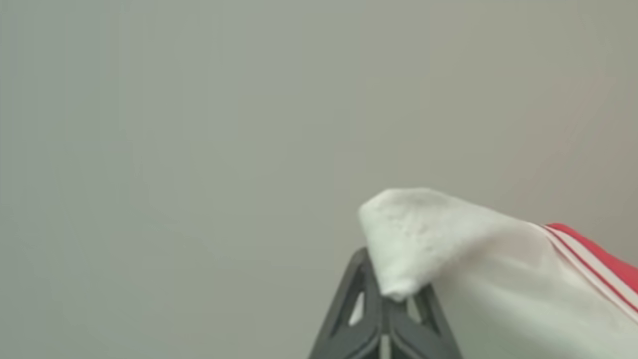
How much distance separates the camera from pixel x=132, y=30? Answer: roughly 13.7 in
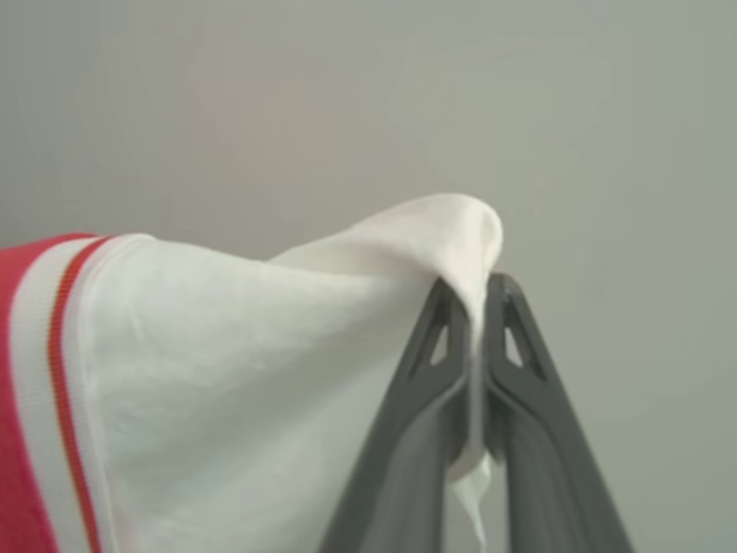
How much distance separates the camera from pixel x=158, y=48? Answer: roughly 10.6 in
